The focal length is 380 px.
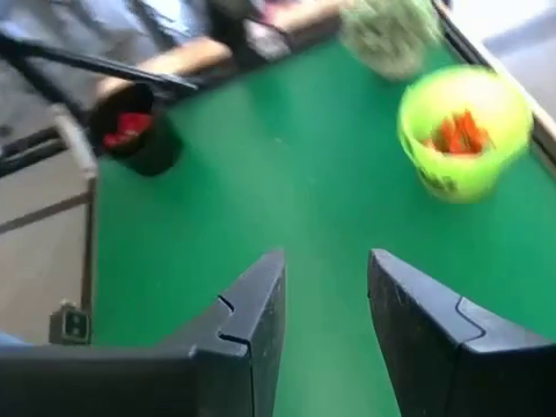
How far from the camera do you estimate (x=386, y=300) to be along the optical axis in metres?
0.087

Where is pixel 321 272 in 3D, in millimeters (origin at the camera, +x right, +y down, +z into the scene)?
(61, 89, 522)

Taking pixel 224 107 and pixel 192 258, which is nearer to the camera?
pixel 192 258

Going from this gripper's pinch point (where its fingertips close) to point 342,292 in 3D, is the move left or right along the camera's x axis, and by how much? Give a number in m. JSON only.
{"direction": "right", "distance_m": 0.069}

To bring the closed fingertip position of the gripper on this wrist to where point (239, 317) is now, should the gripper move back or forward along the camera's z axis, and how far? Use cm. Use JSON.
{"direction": "back", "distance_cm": 4.1}

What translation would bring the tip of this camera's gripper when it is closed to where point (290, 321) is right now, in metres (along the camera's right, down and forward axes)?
(0.000, 0.132, 0.393)

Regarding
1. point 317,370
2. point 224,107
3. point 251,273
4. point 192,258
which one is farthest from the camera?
point 224,107

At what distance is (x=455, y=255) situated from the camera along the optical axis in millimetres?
474

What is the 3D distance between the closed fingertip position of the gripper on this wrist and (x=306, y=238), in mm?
448

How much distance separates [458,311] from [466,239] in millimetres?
465

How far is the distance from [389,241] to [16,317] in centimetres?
152.4

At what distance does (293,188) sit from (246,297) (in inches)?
21.00

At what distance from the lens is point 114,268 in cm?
64.1

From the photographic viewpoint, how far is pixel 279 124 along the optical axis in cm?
68.2

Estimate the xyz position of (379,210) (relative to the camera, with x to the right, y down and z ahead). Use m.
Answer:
(0.147, 0.002, 0.539)

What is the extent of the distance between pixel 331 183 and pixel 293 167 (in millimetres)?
76

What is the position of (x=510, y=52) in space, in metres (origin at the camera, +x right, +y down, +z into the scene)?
(1.043, -0.700, 1.615)

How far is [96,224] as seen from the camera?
0.703 metres

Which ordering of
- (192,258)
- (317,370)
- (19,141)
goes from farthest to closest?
(19,141)
(192,258)
(317,370)

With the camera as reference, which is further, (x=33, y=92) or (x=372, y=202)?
(x=33, y=92)

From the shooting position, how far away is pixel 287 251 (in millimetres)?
553

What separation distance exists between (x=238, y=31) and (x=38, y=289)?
130.6cm

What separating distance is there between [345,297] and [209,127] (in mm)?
427

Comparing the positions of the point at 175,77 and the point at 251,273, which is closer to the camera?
the point at 251,273

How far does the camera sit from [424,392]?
0.070 metres

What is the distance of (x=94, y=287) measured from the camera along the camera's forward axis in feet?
2.079

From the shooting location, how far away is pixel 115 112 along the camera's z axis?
713 mm
